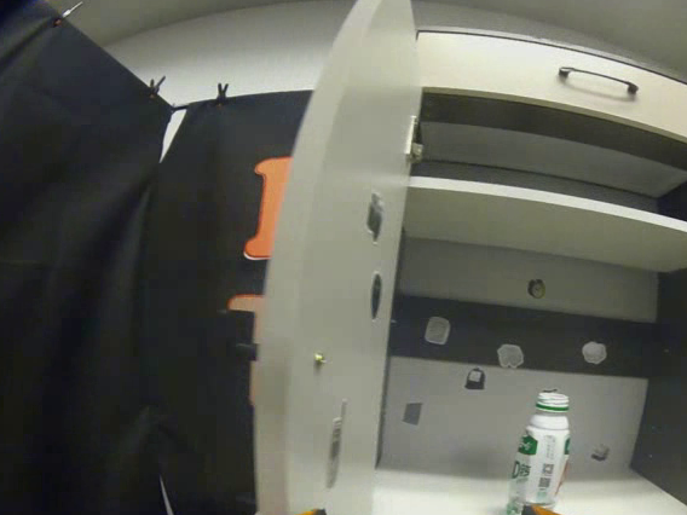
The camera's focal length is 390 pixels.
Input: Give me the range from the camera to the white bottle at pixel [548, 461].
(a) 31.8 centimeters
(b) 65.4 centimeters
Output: (a) 31.8 centimeters
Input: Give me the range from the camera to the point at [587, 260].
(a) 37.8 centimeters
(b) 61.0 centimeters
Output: (b) 61.0 centimeters
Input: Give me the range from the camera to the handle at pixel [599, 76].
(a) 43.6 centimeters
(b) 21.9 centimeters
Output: (a) 43.6 centimeters
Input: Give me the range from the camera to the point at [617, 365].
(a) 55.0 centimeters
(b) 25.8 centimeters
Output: (a) 55.0 centimeters
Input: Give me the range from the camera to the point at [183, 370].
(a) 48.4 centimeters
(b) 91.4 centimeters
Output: (b) 91.4 centimeters
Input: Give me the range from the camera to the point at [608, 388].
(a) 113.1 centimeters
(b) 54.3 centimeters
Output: (b) 54.3 centimeters
